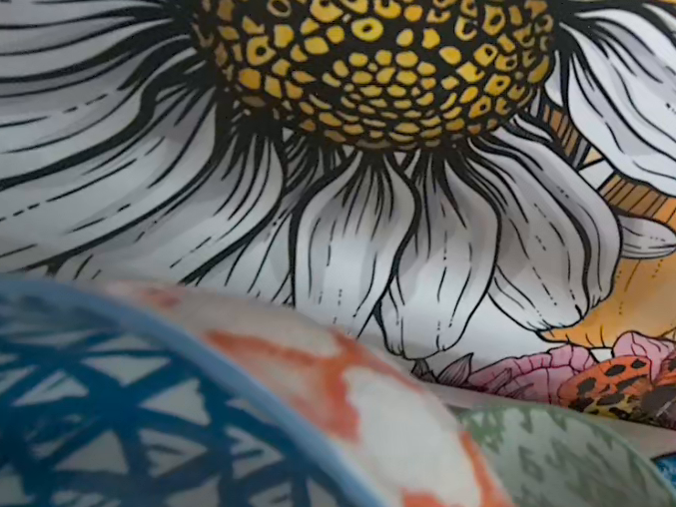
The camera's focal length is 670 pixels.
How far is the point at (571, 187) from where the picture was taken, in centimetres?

24.9 centimetres

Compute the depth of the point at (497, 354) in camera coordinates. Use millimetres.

323 millimetres

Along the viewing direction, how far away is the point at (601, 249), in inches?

10.8 inches

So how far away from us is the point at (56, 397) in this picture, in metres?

0.118 metres

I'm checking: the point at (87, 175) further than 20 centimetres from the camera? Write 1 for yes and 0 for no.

1

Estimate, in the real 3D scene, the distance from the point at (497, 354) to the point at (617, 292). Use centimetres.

6.5 centimetres

